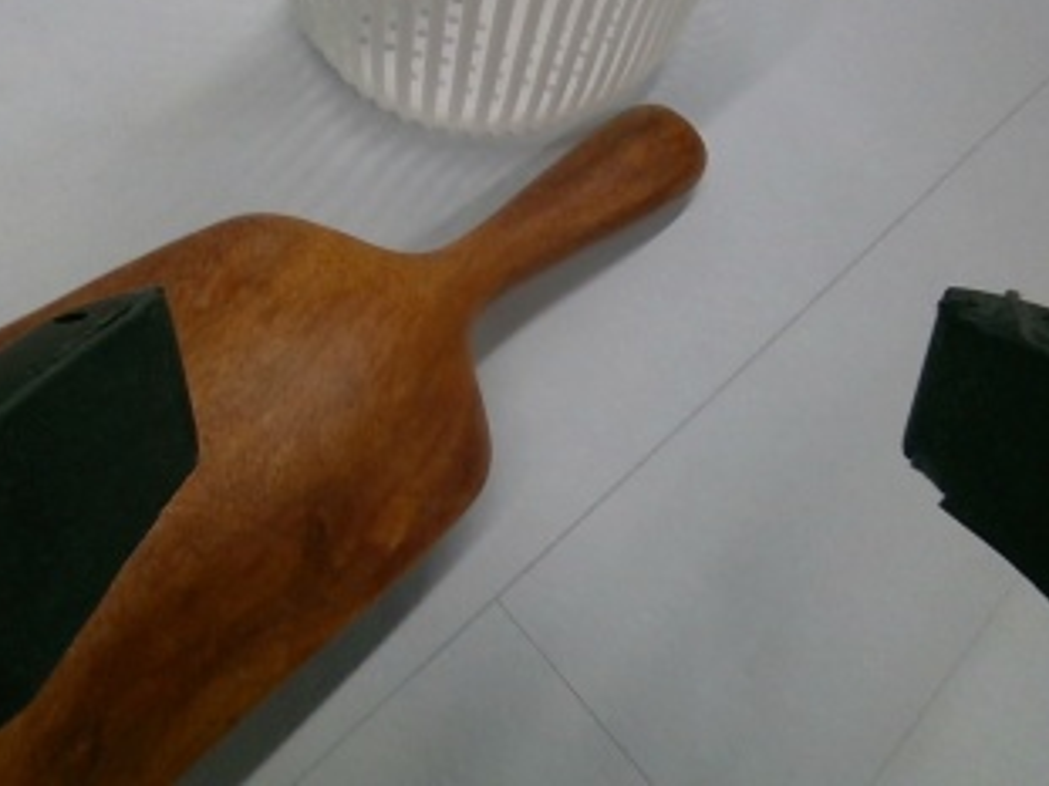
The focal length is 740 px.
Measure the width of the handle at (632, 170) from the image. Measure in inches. 0.9 in
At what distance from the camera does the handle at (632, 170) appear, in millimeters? 191 mm
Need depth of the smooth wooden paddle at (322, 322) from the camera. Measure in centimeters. 14.2 cm
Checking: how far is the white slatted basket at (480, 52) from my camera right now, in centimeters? 17.1 cm
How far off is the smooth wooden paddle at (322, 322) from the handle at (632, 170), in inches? 3.7 in
